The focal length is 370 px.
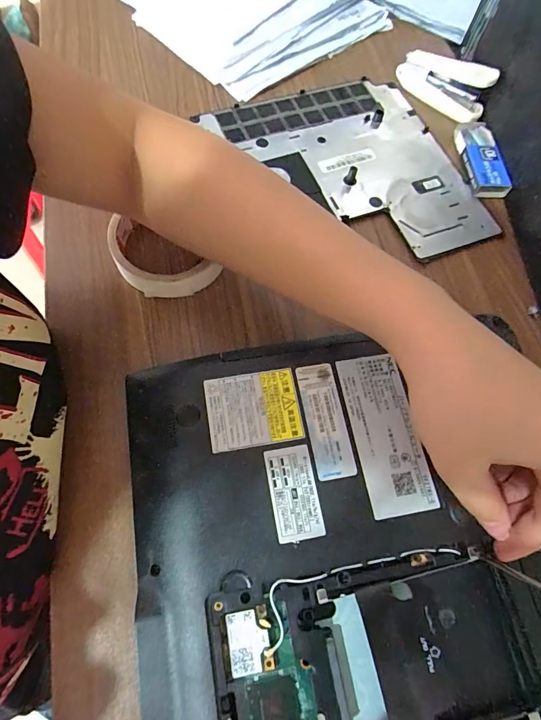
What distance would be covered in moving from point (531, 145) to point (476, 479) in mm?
306

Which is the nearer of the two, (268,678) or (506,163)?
(268,678)

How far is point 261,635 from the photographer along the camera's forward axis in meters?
0.19

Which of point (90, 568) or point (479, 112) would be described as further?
point (479, 112)

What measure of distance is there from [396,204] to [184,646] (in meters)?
0.35

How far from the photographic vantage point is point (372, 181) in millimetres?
338

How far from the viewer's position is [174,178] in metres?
0.21

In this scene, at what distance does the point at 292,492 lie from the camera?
0.21 metres

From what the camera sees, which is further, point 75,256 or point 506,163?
point 506,163

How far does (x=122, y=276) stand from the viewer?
0.29 m

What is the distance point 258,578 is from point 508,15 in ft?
1.64

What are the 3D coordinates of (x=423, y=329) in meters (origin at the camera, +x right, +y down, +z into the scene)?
(0.066, -0.013, 0.163)

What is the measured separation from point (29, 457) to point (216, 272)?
17.3cm

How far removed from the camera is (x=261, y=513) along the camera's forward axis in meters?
0.20

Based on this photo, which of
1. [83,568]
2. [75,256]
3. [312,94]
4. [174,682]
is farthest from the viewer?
[312,94]

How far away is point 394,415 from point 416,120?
1.015ft

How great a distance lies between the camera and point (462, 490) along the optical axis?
176mm

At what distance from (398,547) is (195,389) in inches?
5.81

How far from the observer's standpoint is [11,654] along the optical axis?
18.9cm

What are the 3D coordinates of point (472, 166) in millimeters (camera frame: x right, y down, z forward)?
(182, -174, 346)

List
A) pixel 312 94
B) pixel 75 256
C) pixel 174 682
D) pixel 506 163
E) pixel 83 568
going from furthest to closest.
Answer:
1. pixel 312 94
2. pixel 506 163
3. pixel 75 256
4. pixel 83 568
5. pixel 174 682

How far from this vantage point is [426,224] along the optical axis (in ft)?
1.06

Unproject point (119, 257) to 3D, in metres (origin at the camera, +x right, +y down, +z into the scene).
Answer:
(-0.111, -0.075, 0.277)
